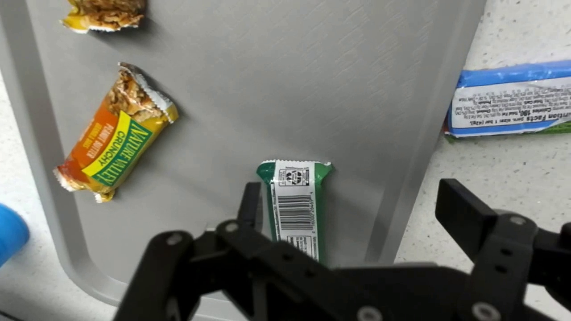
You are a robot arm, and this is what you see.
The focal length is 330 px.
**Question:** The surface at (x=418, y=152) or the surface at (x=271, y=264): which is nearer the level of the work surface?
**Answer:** the surface at (x=418, y=152)

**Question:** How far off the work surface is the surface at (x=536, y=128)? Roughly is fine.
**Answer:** 2 centimeters

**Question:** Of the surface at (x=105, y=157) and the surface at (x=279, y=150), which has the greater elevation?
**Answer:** the surface at (x=105, y=157)

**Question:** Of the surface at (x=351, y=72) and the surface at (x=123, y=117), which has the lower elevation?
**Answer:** the surface at (x=351, y=72)

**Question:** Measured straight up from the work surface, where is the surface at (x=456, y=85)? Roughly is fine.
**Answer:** 2 centimeters

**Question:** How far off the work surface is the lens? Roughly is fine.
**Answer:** 22 centimeters

